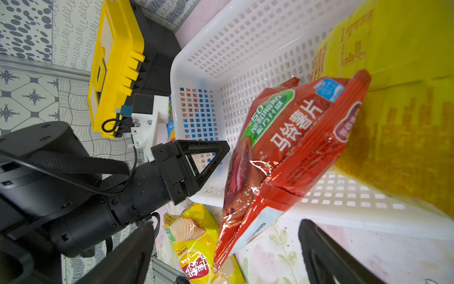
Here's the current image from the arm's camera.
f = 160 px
- does moving the white basket near (x=254, y=47) to the red bag near (x=300, y=120) mean bringing it closer to the camera or farther from the camera?
= closer
- would sliding the gripper to the right take it further from the white basket near (x=254, y=47)?
= no
- If only the gripper can move, must it move right to line up with the red bag near (x=300, y=120)?
= yes
- Does the white basket near (x=254, y=47) need to move down or up in the image so that it reaches the red bag near (x=300, y=120)?
= down
